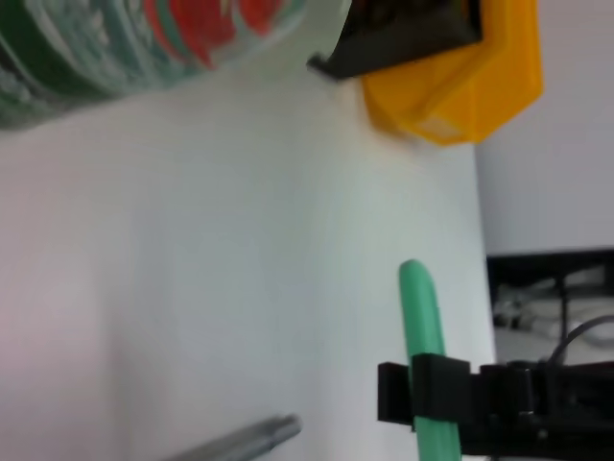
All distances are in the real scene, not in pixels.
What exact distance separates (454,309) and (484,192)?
24.5cm

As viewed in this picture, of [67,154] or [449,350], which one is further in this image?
[449,350]

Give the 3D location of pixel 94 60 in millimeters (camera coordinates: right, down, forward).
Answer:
(-50, -42, 144)

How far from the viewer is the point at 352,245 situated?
17.65 inches

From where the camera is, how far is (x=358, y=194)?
1.522 feet

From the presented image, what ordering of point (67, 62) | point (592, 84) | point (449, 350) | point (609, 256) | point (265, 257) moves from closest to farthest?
1. point (67, 62)
2. point (265, 257)
3. point (449, 350)
4. point (592, 84)
5. point (609, 256)

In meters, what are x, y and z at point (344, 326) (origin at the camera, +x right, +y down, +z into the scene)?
(0.033, 0.068, 0.427)

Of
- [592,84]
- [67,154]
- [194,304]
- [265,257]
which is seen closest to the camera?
[67,154]

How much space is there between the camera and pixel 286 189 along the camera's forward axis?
0.373 meters

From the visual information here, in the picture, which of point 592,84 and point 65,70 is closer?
point 65,70

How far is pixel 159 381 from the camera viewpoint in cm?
26.8

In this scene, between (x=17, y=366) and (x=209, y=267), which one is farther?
(x=209, y=267)

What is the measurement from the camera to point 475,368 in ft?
2.302

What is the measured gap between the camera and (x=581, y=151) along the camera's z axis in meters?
0.756

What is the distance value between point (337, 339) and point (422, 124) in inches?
7.40

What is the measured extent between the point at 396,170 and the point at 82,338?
36.6cm

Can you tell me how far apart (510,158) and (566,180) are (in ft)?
0.247

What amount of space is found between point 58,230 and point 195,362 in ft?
0.322

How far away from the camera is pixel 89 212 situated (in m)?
0.242

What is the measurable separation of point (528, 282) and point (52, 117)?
6.222 feet

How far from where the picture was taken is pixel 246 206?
1.097 feet

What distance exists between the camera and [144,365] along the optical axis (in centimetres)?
26.0

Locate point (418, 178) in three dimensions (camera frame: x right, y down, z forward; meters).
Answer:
(0.119, -0.055, 0.589)
